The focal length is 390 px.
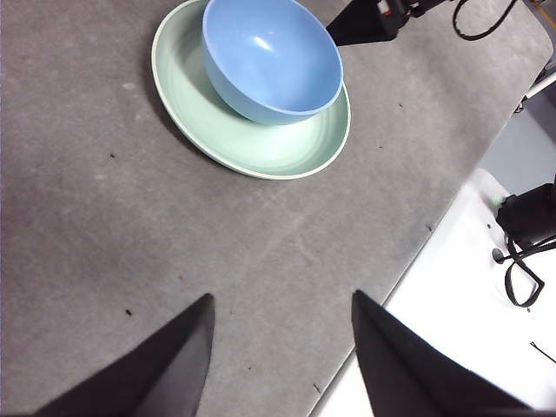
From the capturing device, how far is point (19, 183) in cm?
27.4

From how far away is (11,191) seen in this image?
0.885ft

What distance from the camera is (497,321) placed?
0.442 meters

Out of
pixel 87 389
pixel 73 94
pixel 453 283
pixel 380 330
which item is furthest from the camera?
pixel 453 283

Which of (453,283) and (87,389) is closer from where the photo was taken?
(87,389)

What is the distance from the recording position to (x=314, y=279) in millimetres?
356

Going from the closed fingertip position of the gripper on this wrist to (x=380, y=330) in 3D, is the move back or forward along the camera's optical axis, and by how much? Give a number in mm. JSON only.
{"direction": "back", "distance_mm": 28}

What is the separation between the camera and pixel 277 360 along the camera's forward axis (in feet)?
1.032

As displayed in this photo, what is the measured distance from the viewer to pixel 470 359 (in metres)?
0.405

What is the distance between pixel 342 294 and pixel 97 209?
0.717ft

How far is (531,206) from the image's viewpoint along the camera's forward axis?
0.480 metres

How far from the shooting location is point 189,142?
34.8cm

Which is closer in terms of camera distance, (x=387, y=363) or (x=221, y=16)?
(x=387, y=363)

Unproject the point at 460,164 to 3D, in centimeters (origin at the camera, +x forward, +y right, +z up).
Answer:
(51.2, 22.7, 5.7)

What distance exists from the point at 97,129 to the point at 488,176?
47.4 centimetres

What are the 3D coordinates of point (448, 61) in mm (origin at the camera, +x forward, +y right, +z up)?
(587, 243, 219)

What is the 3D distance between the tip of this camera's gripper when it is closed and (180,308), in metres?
0.194

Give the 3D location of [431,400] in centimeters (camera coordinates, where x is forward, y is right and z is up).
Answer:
(6.9, 2.6, -3.4)

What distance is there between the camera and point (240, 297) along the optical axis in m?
0.319

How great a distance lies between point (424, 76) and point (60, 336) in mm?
517

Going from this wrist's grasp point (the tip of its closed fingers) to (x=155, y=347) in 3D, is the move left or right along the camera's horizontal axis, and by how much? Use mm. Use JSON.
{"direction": "left", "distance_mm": 30}

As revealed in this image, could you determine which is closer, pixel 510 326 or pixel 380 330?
pixel 380 330

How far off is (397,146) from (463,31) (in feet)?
1.017

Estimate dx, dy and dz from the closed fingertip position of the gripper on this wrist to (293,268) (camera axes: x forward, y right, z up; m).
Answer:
(0.227, 0.007, -0.023)

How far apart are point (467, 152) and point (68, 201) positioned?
0.474m

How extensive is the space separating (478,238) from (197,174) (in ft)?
1.128

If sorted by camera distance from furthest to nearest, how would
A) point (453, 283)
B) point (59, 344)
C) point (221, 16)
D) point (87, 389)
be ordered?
point (453, 283) → point (221, 16) → point (59, 344) → point (87, 389)
